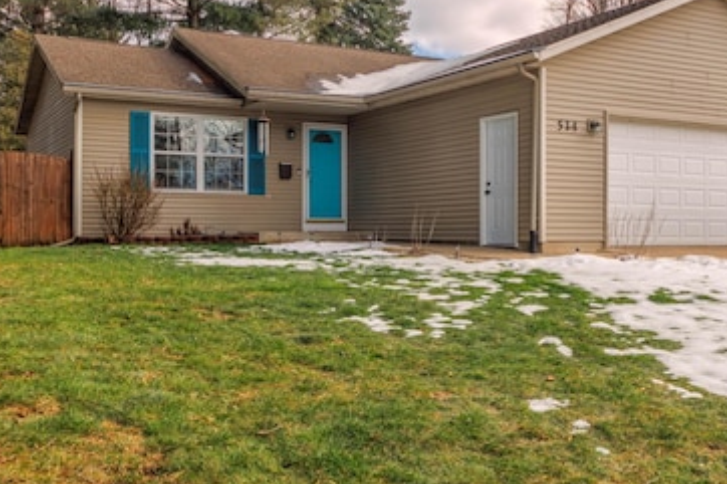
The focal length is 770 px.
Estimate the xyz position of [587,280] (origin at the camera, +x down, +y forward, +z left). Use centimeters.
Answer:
(36, 710, -210)

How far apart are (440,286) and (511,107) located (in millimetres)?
4545

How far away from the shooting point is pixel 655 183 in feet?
35.6

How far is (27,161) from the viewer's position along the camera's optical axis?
41.0 ft

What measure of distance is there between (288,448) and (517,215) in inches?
309

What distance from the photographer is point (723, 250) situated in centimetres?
1055

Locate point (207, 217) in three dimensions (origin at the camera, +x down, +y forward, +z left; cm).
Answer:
(-42, 1340, 263)

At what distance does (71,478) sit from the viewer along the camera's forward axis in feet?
9.02

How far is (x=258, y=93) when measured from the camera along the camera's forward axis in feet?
41.5

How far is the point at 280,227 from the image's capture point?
1392 cm

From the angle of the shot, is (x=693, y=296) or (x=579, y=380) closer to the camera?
(x=579, y=380)

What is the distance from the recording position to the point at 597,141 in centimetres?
1039

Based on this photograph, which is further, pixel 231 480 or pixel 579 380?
pixel 579 380

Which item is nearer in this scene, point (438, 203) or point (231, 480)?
point (231, 480)

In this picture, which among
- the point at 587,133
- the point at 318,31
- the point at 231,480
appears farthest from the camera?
the point at 318,31

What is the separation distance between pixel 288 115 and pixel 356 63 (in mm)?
2765

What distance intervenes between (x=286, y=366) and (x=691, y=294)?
12.6ft

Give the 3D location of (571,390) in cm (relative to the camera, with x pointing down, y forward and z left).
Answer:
(75, 384, -105)

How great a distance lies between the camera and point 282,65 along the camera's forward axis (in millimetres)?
14555

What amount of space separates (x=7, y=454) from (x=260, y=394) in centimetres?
110

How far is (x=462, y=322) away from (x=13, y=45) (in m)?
18.9

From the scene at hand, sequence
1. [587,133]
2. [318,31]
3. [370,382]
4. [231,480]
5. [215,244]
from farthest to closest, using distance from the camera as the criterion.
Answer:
[318,31] > [215,244] > [587,133] > [370,382] > [231,480]

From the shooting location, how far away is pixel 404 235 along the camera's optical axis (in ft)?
41.7
